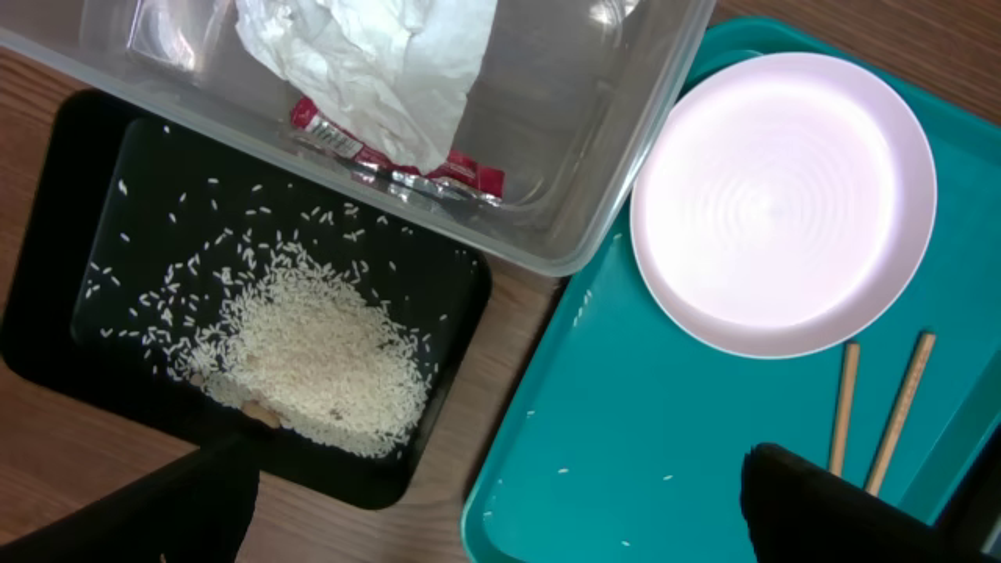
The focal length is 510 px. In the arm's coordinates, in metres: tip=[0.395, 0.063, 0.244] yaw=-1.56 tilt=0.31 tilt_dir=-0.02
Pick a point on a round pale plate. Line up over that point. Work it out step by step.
Round pale plate: pixel (784, 210)
Spot straight below the gripper: (497, 280)
Gap right in the image: about 0.185 m
Gap up in the image: about 0.048 m
Image right, in the arm's axes = (cos(yaw), sin(yaw)) = (cos(-1.56), sin(-1.56)) = (0.011, -1.000)
Image up, in the arm's axes = (-sin(yaw), cos(yaw)) = (1.000, 0.011)
Move = gap right * image right + gap up * image up = 0.185 * (0.011, -1.000) + 0.048 * (1.000, 0.011) = (0.050, -0.184) m
New position = tip + move = (0.395, 0.063) + (0.050, -0.184) = (0.445, -0.121) m
Distance to move = sqrt(0.050^2 + (-0.184)^2) = 0.191 m
Lined up already (within 0.02 m)? 0.191 >= 0.02, so no
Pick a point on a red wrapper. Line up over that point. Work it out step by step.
Red wrapper: pixel (460, 174)
Spot straight below the gripper: (497, 280)
Gap right in the image: about -0.021 m
Gap up in the image: about 0.066 m
Image right, in the arm's axes = (cos(yaw), sin(yaw)) = (cos(-1.56), sin(-1.56)) = (0.011, -1.000)
Image up, in the arm's axes = (-sin(yaw), cos(yaw)) = (1.000, 0.011)
Move = gap right * image right + gap up * image up = -0.021 * (0.011, -1.000) + 0.066 * (1.000, 0.011) = (0.066, 0.022) m
New position = tip + move = (0.395, 0.063) + (0.066, 0.022) = (0.461, 0.085) m
Distance to move = sqrt(0.066^2 + 0.022^2) = 0.070 m
Lined up already (within 0.02 m)? 0.070 >= 0.02, so no
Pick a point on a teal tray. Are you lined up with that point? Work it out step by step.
Teal tray: pixel (642, 413)
Spot straight below the gripper: (497, 280)
Gap right in the image: about 0.101 m
Gap up in the image: about -0.093 m
Image right, in the arm's axes = (cos(yaw), sin(yaw)) = (cos(-1.56), sin(-1.56)) = (0.011, -1.000)
Image up, in the arm's axes = (-sin(yaw), cos(yaw)) = (1.000, 0.011)
Move = gap right * image right + gap up * image up = 0.101 * (0.011, -1.000) + (-0.093) * (1.000, 0.011) = (-0.092, -0.102) m
New position = tip + move = (0.395, 0.063) + (-0.092, -0.102) = (0.303, -0.039) m
Distance to move = sqrt((-0.092)^2 + (-0.102)^2) = 0.137 m
Lined up (within 0.02 m)? 0.137 >= 0.02, so no
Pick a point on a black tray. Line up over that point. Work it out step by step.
Black tray: pixel (53, 352)
Spot straight below the gripper: (497, 280)
Gap right in the image: about -0.300 m
Gap up in the image: about -0.050 m
Image right, in the arm's axes = (cos(yaw), sin(yaw)) = (cos(-1.56), sin(-1.56)) = (0.011, -1.000)
Image up, in the arm's axes = (-sin(yaw), cos(yaw)) = (1.000, 0.011)
Move = gap right * image right + gap up * image up = -0.300 * (0.011, -1.000) + (-0.050) * (1.000, 0.011) = (-0.053, 0.299) m
New position = tip + move = (0.395, 0.063) + (-0.053, 0.299) = (0.342, 0.362) m
Distance to move = sqrt((-0.053)^2 + 0.299^2) = 0.304 m
Lined up already (within 0.02 m)? 0.304 >= 0.02, so no
